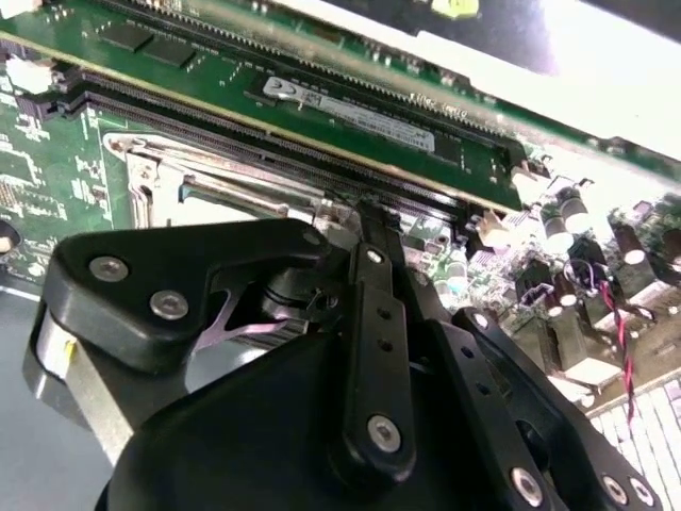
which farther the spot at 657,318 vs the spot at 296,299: The spot at 657,318.
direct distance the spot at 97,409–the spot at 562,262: 15.8 cm.
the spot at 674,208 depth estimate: 13.8 cm.
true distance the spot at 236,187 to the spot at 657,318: 16.3 cm.
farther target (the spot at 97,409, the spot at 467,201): The spot at 467,201.
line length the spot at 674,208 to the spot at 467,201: 6.8 cm.
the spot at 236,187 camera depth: 15.5 cm.
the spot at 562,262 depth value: 16.2 cm.
